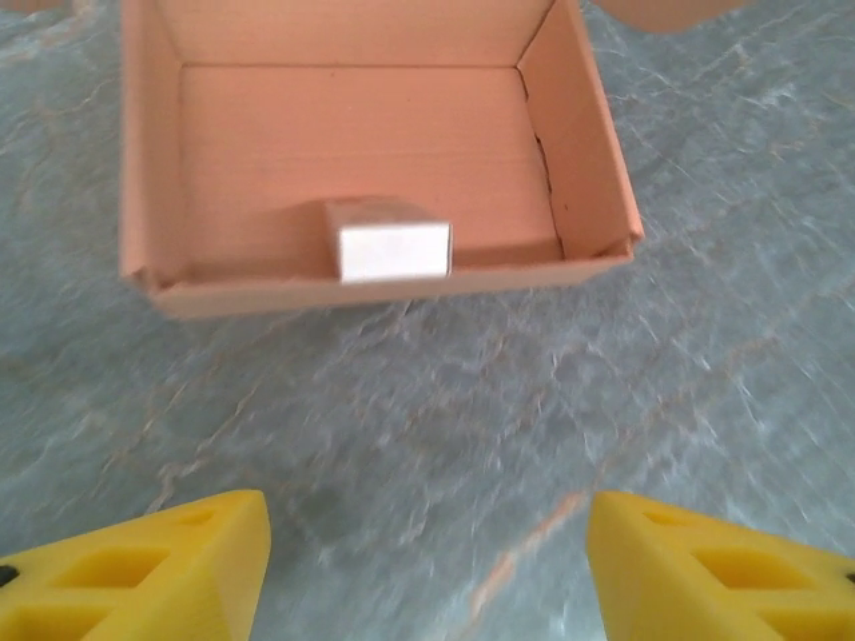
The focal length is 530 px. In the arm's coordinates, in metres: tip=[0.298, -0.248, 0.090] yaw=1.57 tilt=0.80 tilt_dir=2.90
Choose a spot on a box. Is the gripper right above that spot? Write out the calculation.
Box: at (271, 107)
Where the gripper would land: (372, 506)
Offset right in the image ≈ -0.042 m
Offset up in the image ≈ 0.145 m
Image right, in the arm's axes = (cos(yaw), sin(yaw)) = (cos(1.57), sin(1.57)) = (0.001, 1.000)
Image up, in the arm's axes = (-sin(yaw), cos(yaw)) = (-1.000, 0.001)
Move = offset right × image right + offset up × image up = -0.042 × (0.001, 1.000) + 0.145 × (-1.000, 0.001) = (-0.145, -0.042) m
Goal = tip + move = (0.298, -0.248) + (-0.145, -0.042) = (0.153, -0.290) m
Length of the move = √((-0.145)² + (-0.042)²) = 0.151 m
Lined up (within 0.02 m)? 0.151 ≥ 0.02, so no
